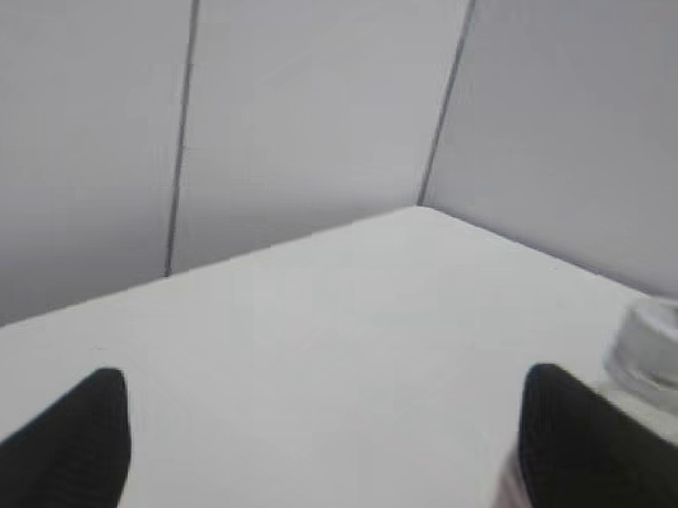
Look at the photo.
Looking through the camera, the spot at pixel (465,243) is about 81 cm away.
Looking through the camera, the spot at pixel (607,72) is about 73 cm away.
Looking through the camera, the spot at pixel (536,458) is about 11 cm away.
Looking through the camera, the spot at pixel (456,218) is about 89 cm away.
